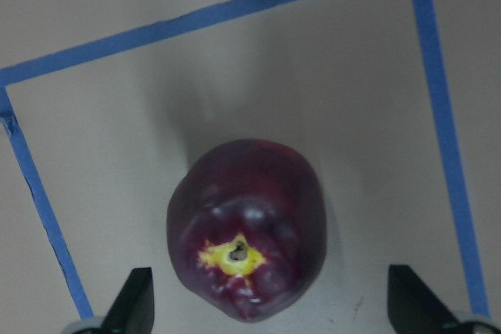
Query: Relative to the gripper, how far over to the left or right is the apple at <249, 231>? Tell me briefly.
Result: Roughly 0.8 cm to the left for the apple at <249, 231>.
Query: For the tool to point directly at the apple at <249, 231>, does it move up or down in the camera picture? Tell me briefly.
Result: Looks like up.
